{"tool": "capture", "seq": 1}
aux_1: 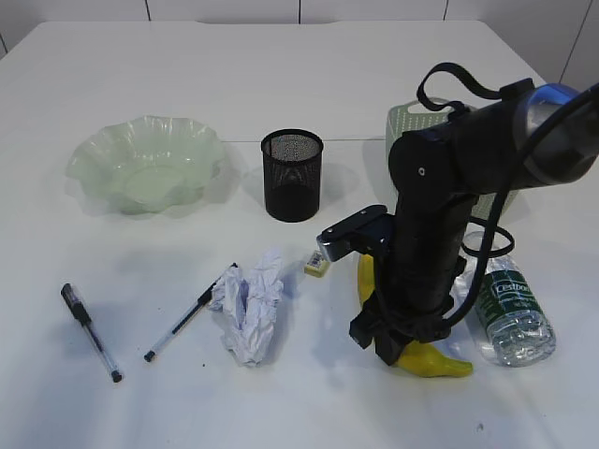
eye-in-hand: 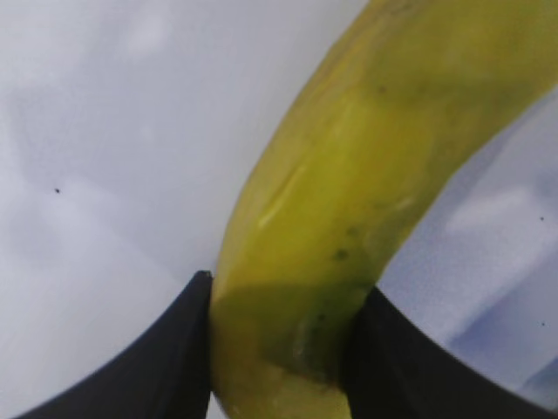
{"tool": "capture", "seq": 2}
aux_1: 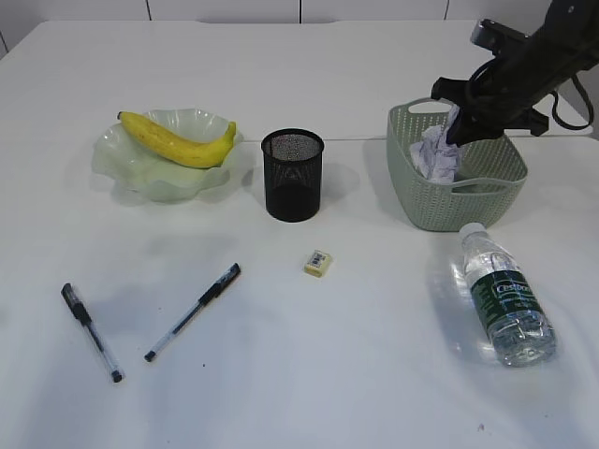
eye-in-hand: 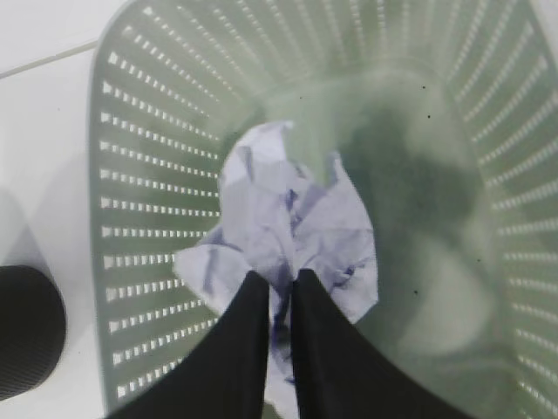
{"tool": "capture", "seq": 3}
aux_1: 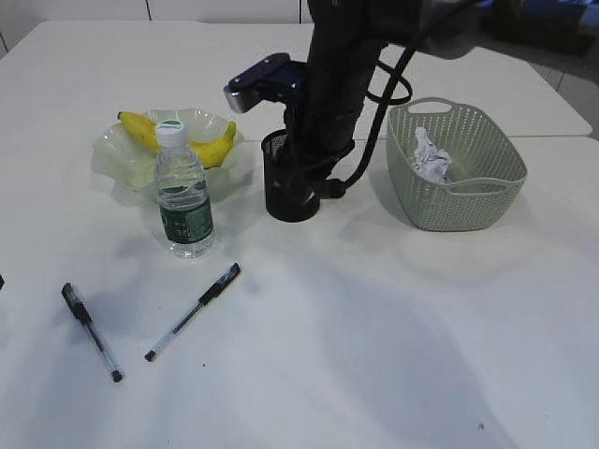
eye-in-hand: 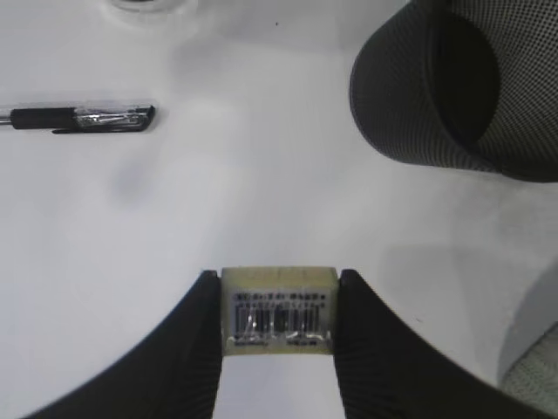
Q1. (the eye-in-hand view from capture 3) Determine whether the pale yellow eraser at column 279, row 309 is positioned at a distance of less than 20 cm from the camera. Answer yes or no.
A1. yes

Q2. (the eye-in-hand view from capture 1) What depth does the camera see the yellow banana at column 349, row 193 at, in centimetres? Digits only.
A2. 7.7

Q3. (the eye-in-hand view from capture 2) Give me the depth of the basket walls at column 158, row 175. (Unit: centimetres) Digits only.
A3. 19.4

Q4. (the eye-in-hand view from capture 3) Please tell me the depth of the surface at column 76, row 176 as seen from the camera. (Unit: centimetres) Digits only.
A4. 22.7

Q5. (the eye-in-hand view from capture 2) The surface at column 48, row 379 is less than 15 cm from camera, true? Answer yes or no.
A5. no

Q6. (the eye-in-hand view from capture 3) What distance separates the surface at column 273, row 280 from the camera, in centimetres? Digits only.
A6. 11.1

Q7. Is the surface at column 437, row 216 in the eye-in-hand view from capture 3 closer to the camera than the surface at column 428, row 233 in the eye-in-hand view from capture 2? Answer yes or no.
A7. no

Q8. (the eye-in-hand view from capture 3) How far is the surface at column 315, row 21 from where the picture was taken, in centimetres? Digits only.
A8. 22.5

